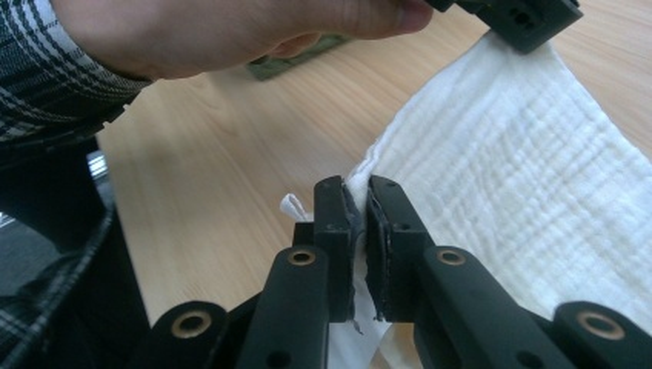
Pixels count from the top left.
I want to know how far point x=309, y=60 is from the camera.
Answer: It's 12.2 in away.
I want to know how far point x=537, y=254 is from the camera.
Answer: It's 6.2 in away.
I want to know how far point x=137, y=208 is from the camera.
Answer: It's 9.4 in away.
